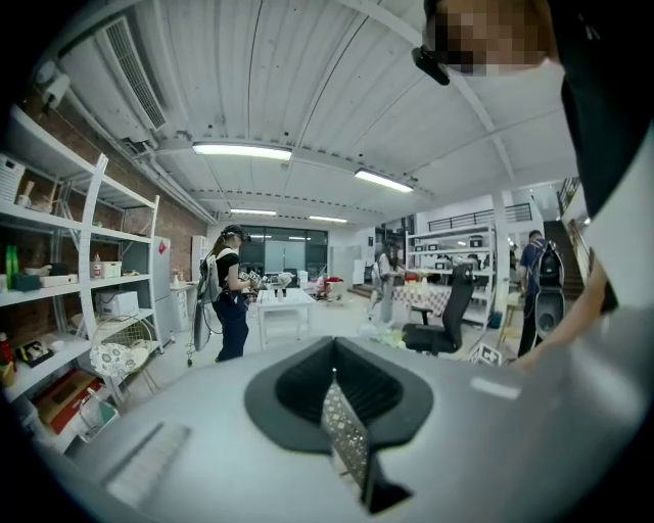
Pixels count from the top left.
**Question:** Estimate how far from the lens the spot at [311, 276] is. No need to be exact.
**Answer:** 5.1 m

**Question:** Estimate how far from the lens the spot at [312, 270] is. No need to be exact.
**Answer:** 5.1 m

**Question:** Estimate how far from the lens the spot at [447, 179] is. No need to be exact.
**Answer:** 2.5 m

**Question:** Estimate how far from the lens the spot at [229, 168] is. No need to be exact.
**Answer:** 2.2 m

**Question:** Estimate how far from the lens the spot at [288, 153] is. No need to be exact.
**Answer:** 1.6 m

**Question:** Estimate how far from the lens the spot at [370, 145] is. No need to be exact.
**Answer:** 1.9 m

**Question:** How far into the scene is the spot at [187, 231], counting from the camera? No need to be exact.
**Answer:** 3.1 m

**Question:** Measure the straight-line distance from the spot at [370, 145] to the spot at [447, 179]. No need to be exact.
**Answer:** 1.9 m

